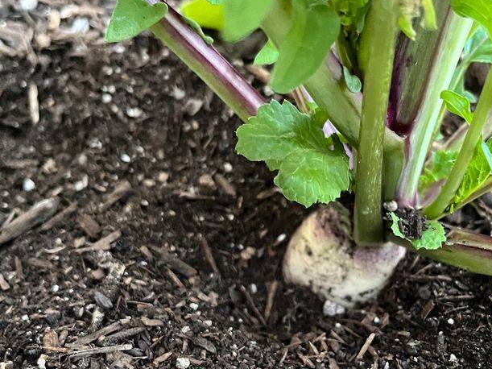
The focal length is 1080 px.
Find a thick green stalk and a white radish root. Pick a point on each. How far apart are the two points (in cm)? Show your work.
Thick green stalk: at (441, 46), depth ≈ 37.0 cm
White radish root: at (337, 259), depth ≈ 41.5 cm
Difference in the image plane ≈ 8.1 cm
Depth difference = 41.5 − 37.0 = 4.5 cm
Total distance = √(difference in the image plane² + depth difference²) = √(8.1² + 4.5²) = 9.3 cm
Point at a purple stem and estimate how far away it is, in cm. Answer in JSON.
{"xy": [163, 28], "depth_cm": 37.4}
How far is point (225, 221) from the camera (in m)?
0.453
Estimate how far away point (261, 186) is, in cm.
46.4
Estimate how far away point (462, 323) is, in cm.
40.3
